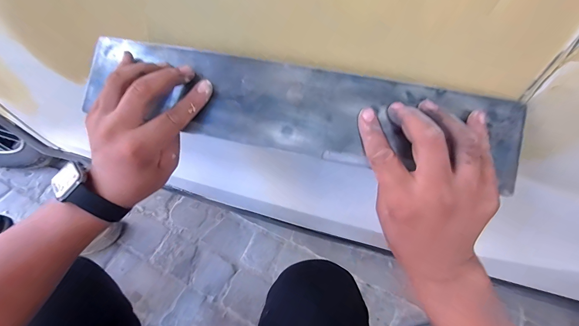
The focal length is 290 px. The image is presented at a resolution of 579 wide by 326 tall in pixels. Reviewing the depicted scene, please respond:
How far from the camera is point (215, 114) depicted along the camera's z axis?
0.978ft

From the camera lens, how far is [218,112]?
29.8 centimetres

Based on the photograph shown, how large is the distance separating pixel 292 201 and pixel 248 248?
46.8cm

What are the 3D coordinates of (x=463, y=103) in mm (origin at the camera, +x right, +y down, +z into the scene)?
(164, -55, 270)

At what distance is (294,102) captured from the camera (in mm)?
288

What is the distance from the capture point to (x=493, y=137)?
0.875 ft

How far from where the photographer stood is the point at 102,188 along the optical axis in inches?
11.77

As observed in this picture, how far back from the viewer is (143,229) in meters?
0.963

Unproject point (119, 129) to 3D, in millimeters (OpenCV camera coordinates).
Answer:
(-160, -32, 271)

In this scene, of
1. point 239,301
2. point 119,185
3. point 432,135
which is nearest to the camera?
point 432,135

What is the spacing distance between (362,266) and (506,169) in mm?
735

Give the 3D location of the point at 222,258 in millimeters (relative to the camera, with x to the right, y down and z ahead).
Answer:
(-214, 304, 920)

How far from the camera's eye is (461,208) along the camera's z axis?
0.234 meters

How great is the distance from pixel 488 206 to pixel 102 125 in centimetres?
35.5

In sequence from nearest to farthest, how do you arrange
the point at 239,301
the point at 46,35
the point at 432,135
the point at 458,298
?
1. the point at 432,135
2. the point at 458,298
3. the point at 46,35
4. the point at 239,301

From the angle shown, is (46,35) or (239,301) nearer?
(46,35)

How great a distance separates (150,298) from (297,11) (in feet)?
2.916

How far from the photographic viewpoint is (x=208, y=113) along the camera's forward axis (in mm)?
299

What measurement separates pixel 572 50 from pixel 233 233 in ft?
2.976

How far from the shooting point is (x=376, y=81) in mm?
281

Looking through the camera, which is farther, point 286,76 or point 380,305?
point 380,305

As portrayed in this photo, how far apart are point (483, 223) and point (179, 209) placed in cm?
94.7

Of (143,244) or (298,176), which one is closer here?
(298,176)
